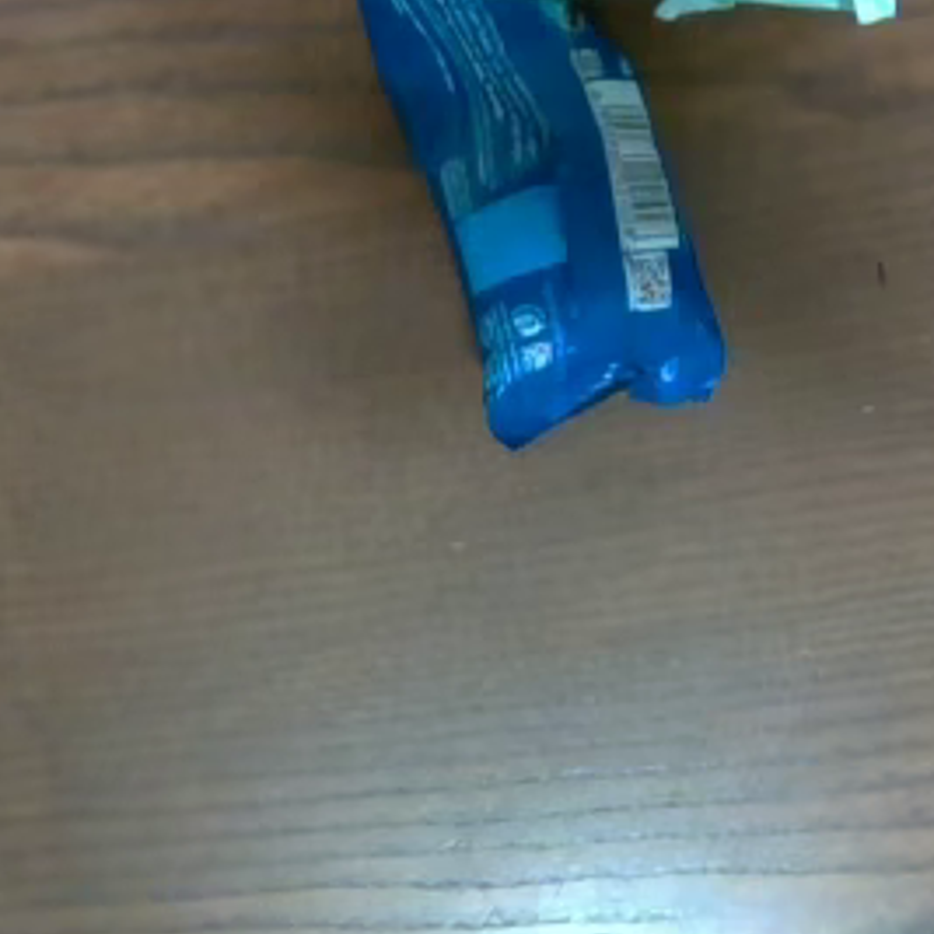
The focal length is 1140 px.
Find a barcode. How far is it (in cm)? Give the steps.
Pixel: (617, 106)
Endpoints: (614, 80), (654, 250)
Apparent size = √((654 - 614)² + (250 - 80)²) = 175 px
True size ≈ 3.6 cm
Distance = focal length × true size / apparent size = 1140 × 3.6 / 175 = 23.5 cm
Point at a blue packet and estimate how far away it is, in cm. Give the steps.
Pixel: (519, 99)
Endpoints: (444, 219), (658, 151)
Apparent size = √((658 - 444)² + (219 - 151)²) = 225 px
True size ≈ 4.6 cm
Distance = focal length × true size / apparent size = 1140 × 4.6 / 225 = 23.3 cm
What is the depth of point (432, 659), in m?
0.27
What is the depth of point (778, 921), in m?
0.28
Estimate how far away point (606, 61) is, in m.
0.23
